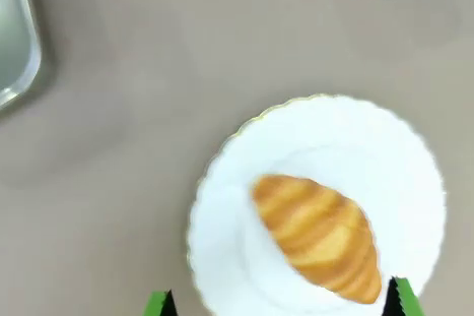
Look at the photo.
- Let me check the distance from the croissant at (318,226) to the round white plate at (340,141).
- Close to 7.1 cm.
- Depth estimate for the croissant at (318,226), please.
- About 25.9 cm from the camera.
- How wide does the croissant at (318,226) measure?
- Somewhere near 6.7 cm.
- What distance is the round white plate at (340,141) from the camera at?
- About 28.2 cm from the camera.
